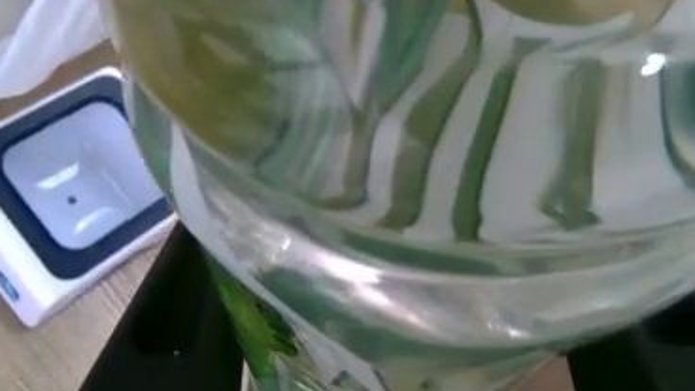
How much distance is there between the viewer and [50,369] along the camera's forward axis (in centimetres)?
34.6

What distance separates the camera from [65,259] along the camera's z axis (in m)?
0.310

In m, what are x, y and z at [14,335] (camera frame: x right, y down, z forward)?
(-0.185, 0.078, 0.341)

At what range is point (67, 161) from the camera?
32.5 centimetres

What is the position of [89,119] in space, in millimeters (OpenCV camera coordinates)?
(-140, -41, 335)

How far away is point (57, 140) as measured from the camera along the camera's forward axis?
324 millimetres

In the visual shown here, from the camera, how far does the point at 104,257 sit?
0.320m

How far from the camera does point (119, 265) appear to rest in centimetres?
33.3

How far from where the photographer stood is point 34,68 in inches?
12.33

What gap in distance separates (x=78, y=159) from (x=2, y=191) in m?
0.040

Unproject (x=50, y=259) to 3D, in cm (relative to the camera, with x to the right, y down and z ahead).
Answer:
(-14.8, 3.2, 30.7)

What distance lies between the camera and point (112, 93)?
0.342 metres

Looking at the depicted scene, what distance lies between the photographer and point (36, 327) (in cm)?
34.8
